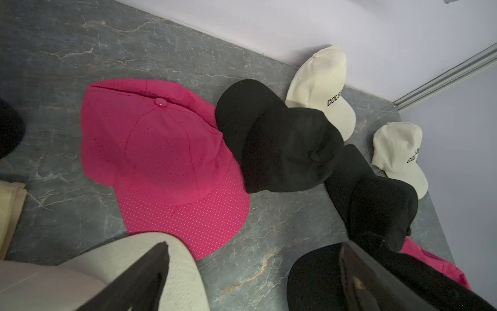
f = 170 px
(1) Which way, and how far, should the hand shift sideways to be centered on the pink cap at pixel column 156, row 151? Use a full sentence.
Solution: The lateral shift required before the jaws line up with the pink cap at pixel column 156, row 151 is 11.9 cm left.
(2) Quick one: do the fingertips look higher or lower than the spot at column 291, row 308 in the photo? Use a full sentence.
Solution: In the photo, the fingertips appear higher than the spot at column 291, row 308.
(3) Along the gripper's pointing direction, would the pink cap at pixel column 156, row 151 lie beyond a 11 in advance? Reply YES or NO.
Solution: NO
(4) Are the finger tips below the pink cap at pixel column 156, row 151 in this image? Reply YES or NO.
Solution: YES.
